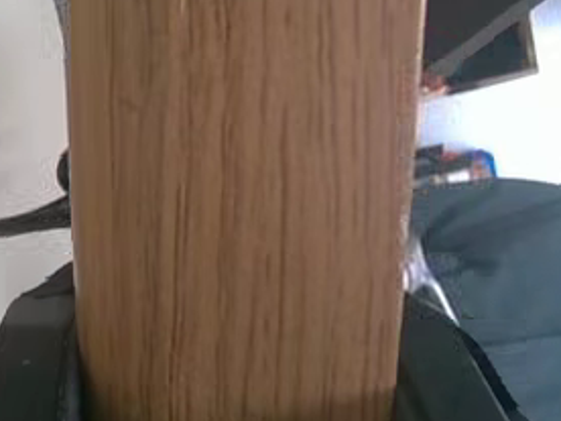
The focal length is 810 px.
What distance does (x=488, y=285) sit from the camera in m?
0.960

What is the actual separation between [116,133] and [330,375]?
0.090 ft

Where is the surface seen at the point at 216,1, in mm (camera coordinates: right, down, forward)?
(-5, -17, 64)

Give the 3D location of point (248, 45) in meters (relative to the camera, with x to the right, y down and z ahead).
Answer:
(-0.003, -0.013, 0.065)

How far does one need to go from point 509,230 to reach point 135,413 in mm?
953

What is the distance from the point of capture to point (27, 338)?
7.2cm

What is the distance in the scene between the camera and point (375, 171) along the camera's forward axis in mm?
69

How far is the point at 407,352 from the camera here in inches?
2.98

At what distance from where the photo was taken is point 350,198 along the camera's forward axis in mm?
68

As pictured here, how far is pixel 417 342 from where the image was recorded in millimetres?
77

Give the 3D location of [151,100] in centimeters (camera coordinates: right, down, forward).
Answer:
(-1.1, -0.9, 6.5)

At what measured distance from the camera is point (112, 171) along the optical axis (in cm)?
6.6

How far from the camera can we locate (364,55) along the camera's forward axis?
0.067 meters

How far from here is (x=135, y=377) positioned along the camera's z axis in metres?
0.067
